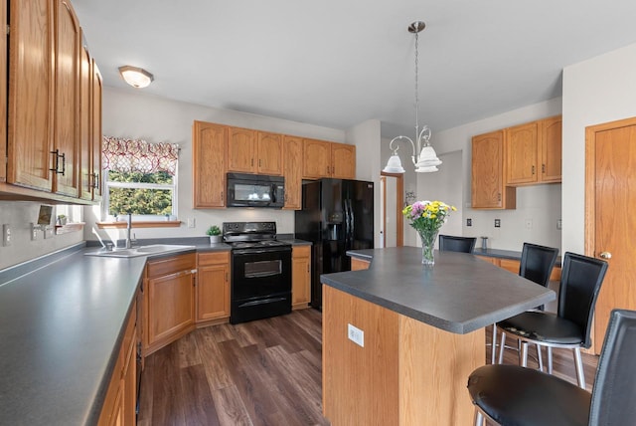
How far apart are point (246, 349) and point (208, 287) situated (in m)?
0.87

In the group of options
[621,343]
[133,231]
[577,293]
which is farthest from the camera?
[133,231]

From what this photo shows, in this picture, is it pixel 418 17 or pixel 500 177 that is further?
pixel 500 177

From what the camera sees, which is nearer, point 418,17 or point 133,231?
point 418,17

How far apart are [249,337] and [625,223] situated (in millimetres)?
3532

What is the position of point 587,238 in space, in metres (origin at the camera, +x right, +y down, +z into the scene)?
(2.45, 0.23, 2.62)

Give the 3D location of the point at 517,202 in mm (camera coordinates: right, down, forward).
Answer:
(2579, -135, 3729)

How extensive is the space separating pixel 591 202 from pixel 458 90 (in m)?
1.66

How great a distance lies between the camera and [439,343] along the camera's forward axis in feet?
4.11

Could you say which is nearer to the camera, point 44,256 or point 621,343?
point 621,343

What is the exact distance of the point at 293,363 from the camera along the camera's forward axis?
7.93 ft

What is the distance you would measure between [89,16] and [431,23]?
7.97ft

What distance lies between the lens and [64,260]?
88.3 inches

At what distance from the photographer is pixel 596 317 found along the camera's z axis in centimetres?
256

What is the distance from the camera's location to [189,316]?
3033 millimetres

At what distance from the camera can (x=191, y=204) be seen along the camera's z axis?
3.61m

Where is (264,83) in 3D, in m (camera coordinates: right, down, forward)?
(-0.56, -1.37, 3.04)

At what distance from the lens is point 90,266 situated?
6.68 feet

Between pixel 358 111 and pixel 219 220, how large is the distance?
2.34m

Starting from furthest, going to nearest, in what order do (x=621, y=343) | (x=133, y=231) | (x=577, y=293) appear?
(x=133, y=231) → (x=577, y=293) → (x=621, y=343)

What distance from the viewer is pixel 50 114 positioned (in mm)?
1159

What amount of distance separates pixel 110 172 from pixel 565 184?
474cm

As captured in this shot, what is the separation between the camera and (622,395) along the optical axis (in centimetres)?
79
